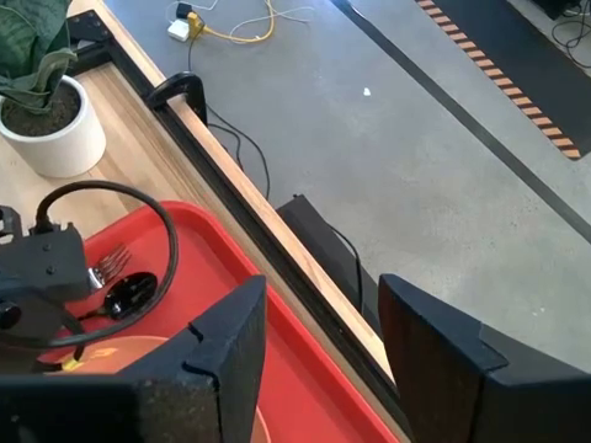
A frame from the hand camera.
Judge whether the spot at pixel [468, 81] lies more than 1.5 m away from the camera. (yes/no) Yes
Please determine whether the spot at pixel [159, 163] is closer to the camera than the spot at pixel [549, 314]. (yes/no) Yes
How far is it from the spot at pixel [552, 121] over to the spot at pixel [360, 51] (m)? Digits only. 0.94
